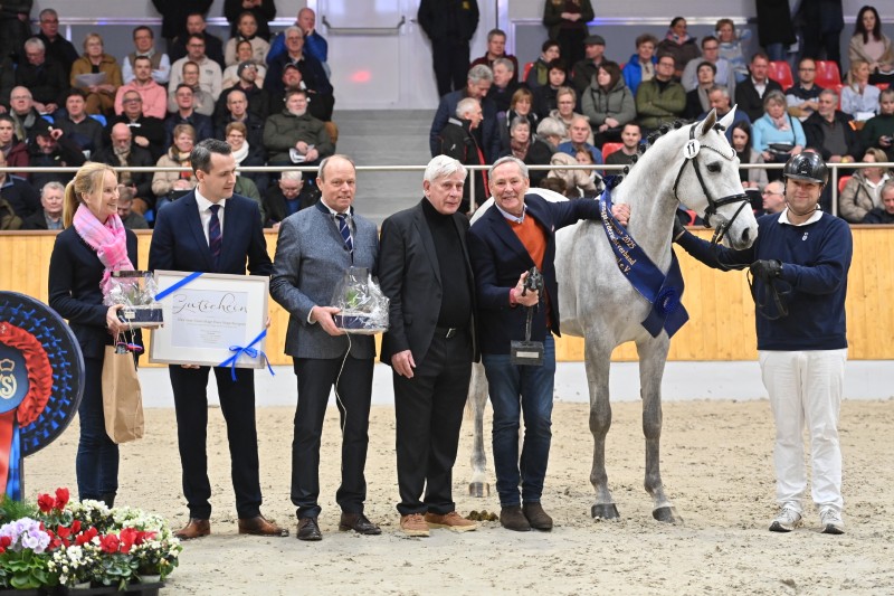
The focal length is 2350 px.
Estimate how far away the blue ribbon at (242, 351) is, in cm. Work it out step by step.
Edges: (217, 366), (267, 357)
Actual span ≈ 23.7 cm
Span in the image = √((267 - 217)² + (366 - 357)²) = 51 px
Distance from the camera = focal length × actual span / span in the image = 2350 × 23.7 / 51 = 1092.1 cm
